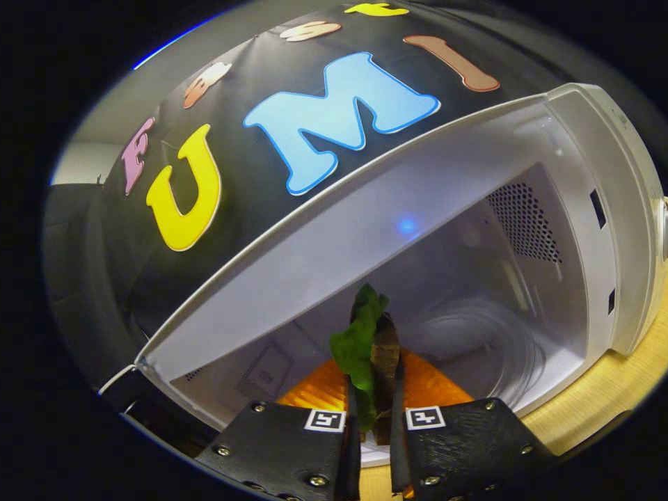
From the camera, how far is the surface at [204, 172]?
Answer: Looks like 0.452 m.
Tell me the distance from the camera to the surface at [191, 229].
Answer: Somewhere near 0.475 m.
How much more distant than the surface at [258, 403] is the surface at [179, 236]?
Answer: 0.418 m behind.
